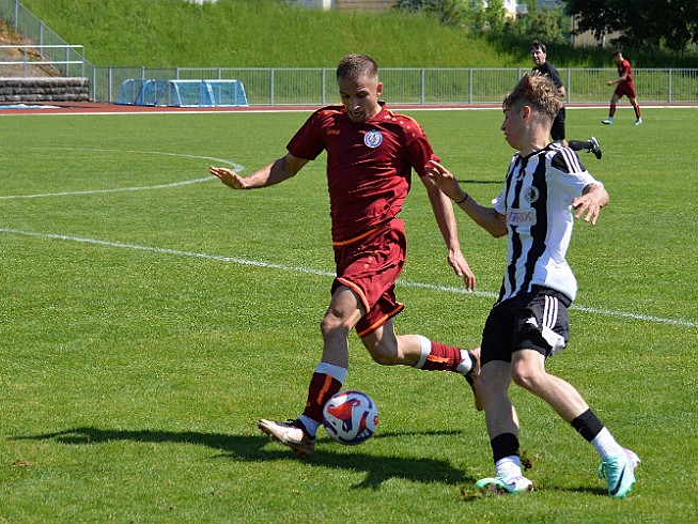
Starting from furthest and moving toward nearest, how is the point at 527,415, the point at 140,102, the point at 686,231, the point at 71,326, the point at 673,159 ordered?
the point at 140,102, the point at 673,159, the point at 686,231, the point at 71,326, the point at 527,415

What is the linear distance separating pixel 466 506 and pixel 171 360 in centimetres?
297

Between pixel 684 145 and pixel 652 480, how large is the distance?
2284cm

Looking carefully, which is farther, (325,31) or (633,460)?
(325,31)

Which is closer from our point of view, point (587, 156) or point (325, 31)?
point (587, 156)

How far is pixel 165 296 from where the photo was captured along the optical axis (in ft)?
30.9

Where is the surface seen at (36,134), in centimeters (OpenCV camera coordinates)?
(-745, -305, 3007)

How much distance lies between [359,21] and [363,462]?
212 feet

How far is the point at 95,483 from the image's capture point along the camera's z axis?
519 centimetres

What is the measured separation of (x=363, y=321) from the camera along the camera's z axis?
19.9 ft

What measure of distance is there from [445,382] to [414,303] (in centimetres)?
222

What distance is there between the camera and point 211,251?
38.2 ft

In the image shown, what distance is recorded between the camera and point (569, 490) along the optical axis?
513 centimetres

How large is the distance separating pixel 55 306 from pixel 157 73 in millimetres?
44674

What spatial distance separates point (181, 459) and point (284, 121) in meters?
33.3

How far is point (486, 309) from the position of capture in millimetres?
9025

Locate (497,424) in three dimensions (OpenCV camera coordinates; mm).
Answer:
(622, 678, 5282)

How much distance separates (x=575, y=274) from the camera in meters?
10.4

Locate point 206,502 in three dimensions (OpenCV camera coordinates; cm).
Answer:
(-56, 94, 495)

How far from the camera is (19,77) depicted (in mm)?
49983

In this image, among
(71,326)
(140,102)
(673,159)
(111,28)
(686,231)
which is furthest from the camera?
(111,28)

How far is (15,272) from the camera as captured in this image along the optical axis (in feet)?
34.5

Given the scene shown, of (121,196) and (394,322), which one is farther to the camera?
(121,196)
